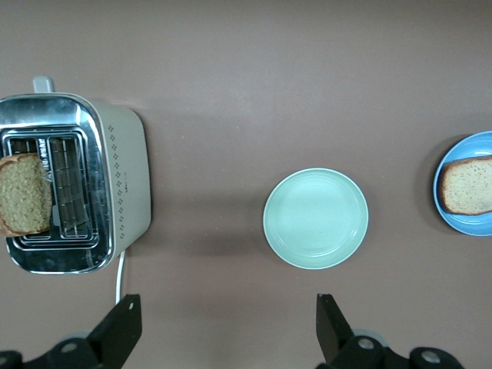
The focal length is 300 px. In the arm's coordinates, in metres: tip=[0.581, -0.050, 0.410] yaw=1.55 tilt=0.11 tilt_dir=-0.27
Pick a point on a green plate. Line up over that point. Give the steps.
Green plate: pixel (317, 214)
Spot straight below the gripper: (248, 178)
Gap right in the image ~ 0.132 m
Gap up in the image ~ -0.071 m
Image right, in the arm's axes = (cos(yaw), sin(yaw)) = (cos(1.55), sin(1.55)) = (0.021, 1.000)
Image up, in the arm's axes = (-sin(yaw), cos(yaw)) = (-1.000, 0.021)
Move = gap right * image right + gap up * image up = 0.132 * (0.021, 1.000) + (-0.071) * (-1.000, 0.021) = (0.074, 0.131) m
Target = tip + move = (0.581, -0.050) + (0.074, 0.131) = (0.655, 0.081) m
Distance to move = sqrt(0.074**2 + 0.131**2) = 0.150 m
Lined up already (within 0.02 m)? 0.150 >= 0.02, so no
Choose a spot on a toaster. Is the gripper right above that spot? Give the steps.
Toaster: pixel (88, 142)
Spot straight below the gripper: (248, 178)
Gap right in the image ~ -0.206 m
Gap up in the image ~ 0.081 m
Image right, in the arm's axes = (cos(yaw), sin(yaw)) = (cos(1.55), sin(1.55)) = (0.021, 1.000)
Image up, in the arm's axes = (-sin(yaw), cos(yaw)) = (-1.000, 0.021)
Move = gap right * image right + gap up * image up = -0.206 * (0.021, 1.000) + 0.081 * (-1.000, 0.021) = (-0.085, -0.204) m
Target = tip + move = (0.581, -0.050) + (-0.085, -0.204) = (0.496, -0.254) m
Distance to move = sqrt((-0.085)**2 + (-0.204)**2) = 0.221 m
Lined up (within 0.02 m)? 0.221 >= 0.02, so no
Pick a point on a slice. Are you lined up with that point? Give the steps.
Slice: pixel (24, 190)
Spot straight below the gripper: (248, 178)
Gap right in the image ~ -0.291 m
Gap up in the image ~ 0.020 m, ignoring height (the point only appears below the landing spot because of the viewpoint)
Image right, in the arm's axes = (cos(yaw), sin(yaw)) = (cos(1.55), sin(1.55)) = (0.021, 1.000)
Image up, in the arm's axes = (-sin(yaw), cos(yaw)) = (-1.000, 0.021)
Move = gap right * image right + gap up * image up = -0.291 * (0.021, 1.000) + 0.020 * (-1.000, 0.021) = (-0.026, -0.291) m
Target = tip + move = (0.581, -0.050) + (-0.026, -0.291) = (0.555, -0.341) m
Distance to move = sqrt((-0.026)**2 + (-0.291)**2) = 0.292 m
Lined up (within 0.02 m)? 0.292 >= 0.02, so no
